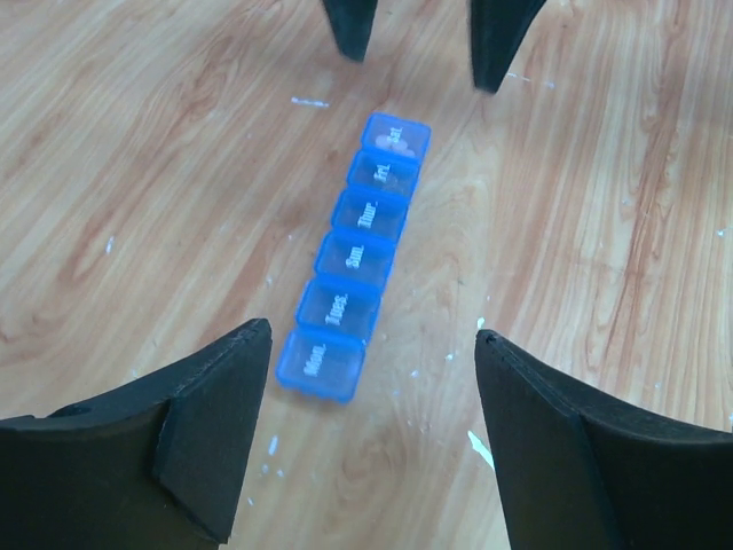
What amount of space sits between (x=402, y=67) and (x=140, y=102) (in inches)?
7.22

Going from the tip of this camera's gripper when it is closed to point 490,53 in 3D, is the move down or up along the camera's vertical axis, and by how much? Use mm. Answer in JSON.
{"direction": "up", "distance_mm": 95}

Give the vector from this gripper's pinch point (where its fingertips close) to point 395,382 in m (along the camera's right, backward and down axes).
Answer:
(0.012, -0.082, 0.035)

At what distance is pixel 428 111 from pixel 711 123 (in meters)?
0.196

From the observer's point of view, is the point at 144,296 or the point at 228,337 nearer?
the point at 228,337

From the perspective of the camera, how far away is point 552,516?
8.2 centimetres

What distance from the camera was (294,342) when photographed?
21.4 cm

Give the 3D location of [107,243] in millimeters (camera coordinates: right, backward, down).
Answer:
(-156, -259, -21)

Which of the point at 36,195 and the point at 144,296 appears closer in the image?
the point at 144,296

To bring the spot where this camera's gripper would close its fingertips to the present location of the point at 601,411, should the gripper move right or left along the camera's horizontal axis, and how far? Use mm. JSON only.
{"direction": "right", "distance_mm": 41}

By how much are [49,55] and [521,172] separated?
341 mm

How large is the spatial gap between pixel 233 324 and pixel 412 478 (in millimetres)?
122

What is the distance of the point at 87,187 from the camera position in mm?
274

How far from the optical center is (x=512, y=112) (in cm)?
30.4

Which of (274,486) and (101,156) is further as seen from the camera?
(101,156)

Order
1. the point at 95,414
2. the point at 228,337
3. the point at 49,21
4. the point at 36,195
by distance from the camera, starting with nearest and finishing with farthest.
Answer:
1. the point at 95,414
2. the point at 228,337
3. the point at 36,195
4. the point at 49,21

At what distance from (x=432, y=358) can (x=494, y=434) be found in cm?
11.4

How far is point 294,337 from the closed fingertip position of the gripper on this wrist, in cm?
7.6

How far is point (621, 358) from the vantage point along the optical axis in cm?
23.9

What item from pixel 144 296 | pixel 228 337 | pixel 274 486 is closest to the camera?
pixel 228 337

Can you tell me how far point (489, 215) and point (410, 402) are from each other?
0.122 meters

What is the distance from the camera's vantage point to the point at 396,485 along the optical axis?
21.3 centimetres

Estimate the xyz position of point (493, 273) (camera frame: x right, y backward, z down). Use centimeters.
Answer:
(6.9, -25.7, -0.3)

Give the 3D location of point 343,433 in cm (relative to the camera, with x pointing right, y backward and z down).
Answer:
(-1.5, -22.1, 7.6)

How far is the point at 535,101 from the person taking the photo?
12.16 inches

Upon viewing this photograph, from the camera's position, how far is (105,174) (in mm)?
278

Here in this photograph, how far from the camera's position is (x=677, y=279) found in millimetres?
258
